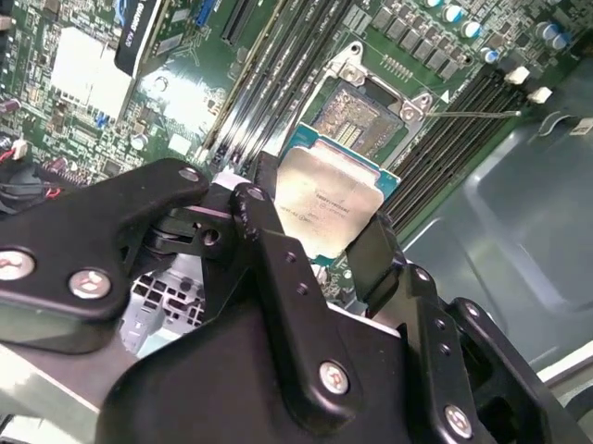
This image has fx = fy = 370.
<question>For the cpu @ x=326, y=199 and point x=55, y=381, whose distance to the camera is larger? Tell me briefly.</question>
<answer>The cpu @ x=326, y=199, it's more distant.</answer>
<question>For point x=234, y=381 and point x=576, y=167, whose distance to the camera is larger? Tell me briefly.</question>
<answer>Point x=576, y=167, it's more distant.</answer>
<question>For point x=256, y=268 and point x=490, y=117, whose distance to the camera is larger? Tell me briefly.</question>
<answer>Point x=490, y=117, it's more distant.</answer>
<question>For point x=101, y=203 and point x=583, y=252, whose distance to the camera is larger? Tell me briefly.</question>
<answer>Point x=583, y=252, it's more distant.</answer>
<question>need distance the cpu @ x=326, y=199 to point x=101, y=203
Tell me briefly.</question>
<answer>About 8.4 centimeters.</answer>
<question>Based on this photo, what's the distance between point x=576, y=167 and point x=490, y=117? Tell me briefly.</question>
<answer>Approximately 6.5 centimeters.</answer>
<question>What's the length of the vector from point x=234, y=381 to point x=256, y=268? Tell me briefly.</question>
<answer>I get 2.8 centimeters.</answer>
<question>Tell me how far it is between point x=55, y=381 and point x=583, y=252. Tell me briefly.</question>
<answer>Approximately 19.9 centimeters.</answer>
